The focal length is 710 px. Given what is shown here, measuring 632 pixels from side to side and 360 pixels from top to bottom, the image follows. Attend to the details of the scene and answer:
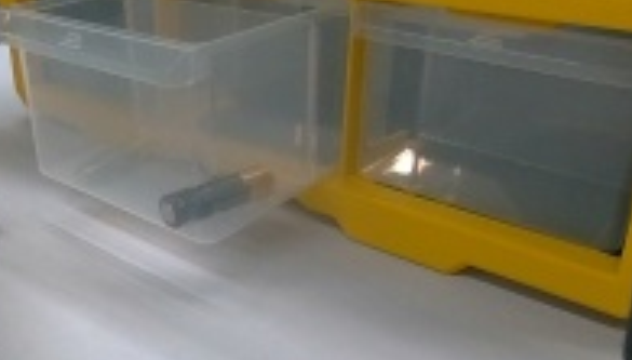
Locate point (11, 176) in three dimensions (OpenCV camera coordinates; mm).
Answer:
(-168, -2, 371)

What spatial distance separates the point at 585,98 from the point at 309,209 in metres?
0.139

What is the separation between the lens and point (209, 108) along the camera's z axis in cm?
24.7

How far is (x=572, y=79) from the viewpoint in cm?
25.9

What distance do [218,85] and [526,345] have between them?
0.142 meters

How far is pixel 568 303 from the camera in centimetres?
28.6

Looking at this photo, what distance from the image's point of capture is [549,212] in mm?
282

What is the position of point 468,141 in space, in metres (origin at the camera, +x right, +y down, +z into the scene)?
(0.059, -0.015, 0.290)

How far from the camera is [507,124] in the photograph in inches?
10.96

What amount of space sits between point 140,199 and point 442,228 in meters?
0.122

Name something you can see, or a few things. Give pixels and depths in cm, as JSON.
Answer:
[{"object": "drawer", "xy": [170, 98], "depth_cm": 25.0}]

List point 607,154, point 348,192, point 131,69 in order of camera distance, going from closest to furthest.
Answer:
point 131,69 < point 607,154 < point 348,192

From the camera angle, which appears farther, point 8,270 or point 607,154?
point 8,270

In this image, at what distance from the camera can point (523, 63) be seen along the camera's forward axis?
0.257 meters

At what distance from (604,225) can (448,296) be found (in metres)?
0.062

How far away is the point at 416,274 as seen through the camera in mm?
299

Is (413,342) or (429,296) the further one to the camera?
(429,296)

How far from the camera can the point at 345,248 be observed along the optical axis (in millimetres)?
316
